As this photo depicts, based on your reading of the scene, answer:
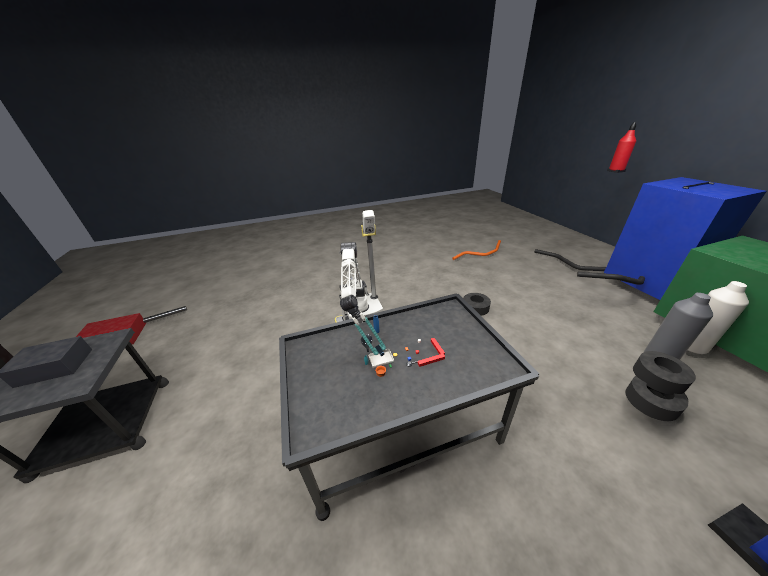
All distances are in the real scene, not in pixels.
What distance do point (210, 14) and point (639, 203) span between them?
8100 mm

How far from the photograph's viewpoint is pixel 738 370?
2814 mm

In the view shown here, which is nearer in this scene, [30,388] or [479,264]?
[30,388]

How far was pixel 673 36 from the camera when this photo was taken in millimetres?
3877

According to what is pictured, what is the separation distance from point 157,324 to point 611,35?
27.225 feet

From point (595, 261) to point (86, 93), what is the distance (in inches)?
393.55

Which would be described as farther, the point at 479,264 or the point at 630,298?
the point at 479,264

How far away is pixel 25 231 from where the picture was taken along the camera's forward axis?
485.5 centimetres

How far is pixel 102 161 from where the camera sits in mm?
6012

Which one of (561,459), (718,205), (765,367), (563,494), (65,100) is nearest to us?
(563,494)

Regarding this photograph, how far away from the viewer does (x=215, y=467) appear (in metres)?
2.280

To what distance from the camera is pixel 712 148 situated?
12.305 feet

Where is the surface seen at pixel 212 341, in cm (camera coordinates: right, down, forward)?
(-217.7, 67.9, 354.9)

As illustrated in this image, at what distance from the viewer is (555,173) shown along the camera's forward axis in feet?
19.777

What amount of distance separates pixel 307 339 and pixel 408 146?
7.248m

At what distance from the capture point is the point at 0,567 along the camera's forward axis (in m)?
1.826

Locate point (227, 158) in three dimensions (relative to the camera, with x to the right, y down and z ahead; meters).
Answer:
(-3.742, -3.097, 6.685)

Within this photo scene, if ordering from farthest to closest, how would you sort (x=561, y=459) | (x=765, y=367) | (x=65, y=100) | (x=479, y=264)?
(x=65, y=100) > (x=479, y=264) > (x=765, y=367) > (x=561, y=459)

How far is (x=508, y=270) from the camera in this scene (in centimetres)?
465.9

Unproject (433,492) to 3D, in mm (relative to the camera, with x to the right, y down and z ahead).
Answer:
(365, 1508, 2061)

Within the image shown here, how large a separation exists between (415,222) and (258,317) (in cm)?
427.7

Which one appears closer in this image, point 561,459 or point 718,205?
point 561,459

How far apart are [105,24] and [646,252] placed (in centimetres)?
964.5
